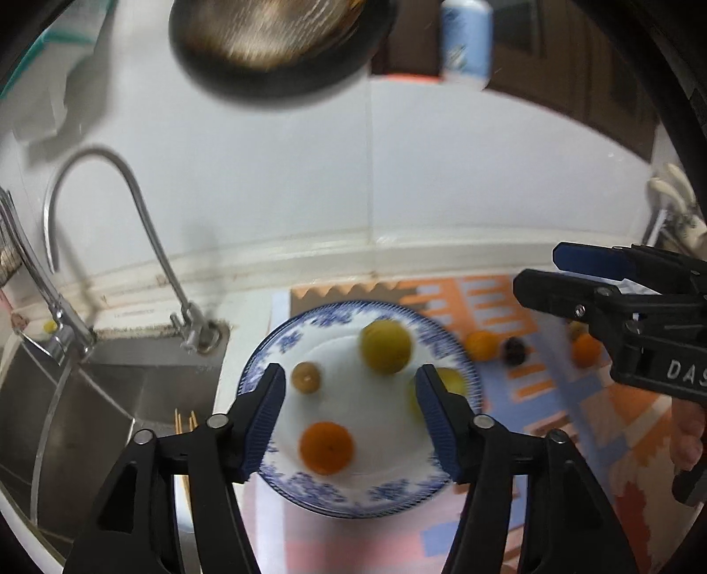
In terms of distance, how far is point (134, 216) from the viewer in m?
0.267

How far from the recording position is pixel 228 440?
0.224ft

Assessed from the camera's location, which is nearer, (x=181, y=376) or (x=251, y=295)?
(x=181, y=376)

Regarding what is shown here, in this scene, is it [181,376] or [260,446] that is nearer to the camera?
[260,446]

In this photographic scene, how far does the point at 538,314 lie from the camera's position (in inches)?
11.55

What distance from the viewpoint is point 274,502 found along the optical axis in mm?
161

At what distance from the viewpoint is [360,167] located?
27.5 cm

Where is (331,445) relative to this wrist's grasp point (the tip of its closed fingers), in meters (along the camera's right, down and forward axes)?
(-0.013, 0.066, 0.038)

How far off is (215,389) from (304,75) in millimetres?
326

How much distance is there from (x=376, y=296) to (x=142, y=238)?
33.5cm

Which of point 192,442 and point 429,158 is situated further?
point 429,158

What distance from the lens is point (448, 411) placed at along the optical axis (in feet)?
0.269

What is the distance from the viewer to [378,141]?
25.6 centimetres

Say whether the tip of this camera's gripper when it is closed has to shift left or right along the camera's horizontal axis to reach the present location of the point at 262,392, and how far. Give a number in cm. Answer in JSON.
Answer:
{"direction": "left", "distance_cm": 3.2}

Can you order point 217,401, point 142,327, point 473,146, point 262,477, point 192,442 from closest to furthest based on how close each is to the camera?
1. point 192,442
2. point 262,477
3. point 217,401
4. point 473,146
5. point 142,327

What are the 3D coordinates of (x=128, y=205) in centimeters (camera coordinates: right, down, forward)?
(-29.5, -12.5, 25.5)

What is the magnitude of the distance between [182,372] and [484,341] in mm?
336

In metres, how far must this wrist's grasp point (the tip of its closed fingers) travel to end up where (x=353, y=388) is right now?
0.115

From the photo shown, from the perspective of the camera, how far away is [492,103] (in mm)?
220

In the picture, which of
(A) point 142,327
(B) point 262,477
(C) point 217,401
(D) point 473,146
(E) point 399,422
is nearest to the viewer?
(B) point 262,477

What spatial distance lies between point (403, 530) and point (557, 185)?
1.505 ft

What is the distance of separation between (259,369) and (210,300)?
0.517ft

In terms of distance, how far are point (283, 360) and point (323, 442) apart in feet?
0.345

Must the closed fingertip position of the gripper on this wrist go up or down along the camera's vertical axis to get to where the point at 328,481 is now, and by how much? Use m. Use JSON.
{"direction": "down", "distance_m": 0.101}

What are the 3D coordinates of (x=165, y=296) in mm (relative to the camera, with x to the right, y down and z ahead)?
(-278, -4, 339)

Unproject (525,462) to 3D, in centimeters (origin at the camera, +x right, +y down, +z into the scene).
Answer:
(5.2, 4.9, 5.8)

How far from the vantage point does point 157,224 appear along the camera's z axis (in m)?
0.284
